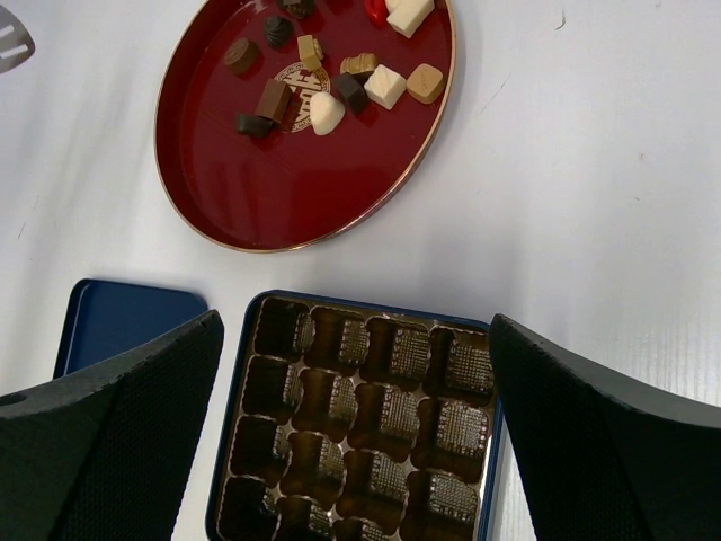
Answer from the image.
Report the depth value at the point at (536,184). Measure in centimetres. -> 30.8 centimeters
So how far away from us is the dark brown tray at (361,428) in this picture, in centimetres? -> 29.5 centimeters
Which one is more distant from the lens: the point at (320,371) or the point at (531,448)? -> The point at (320,371)
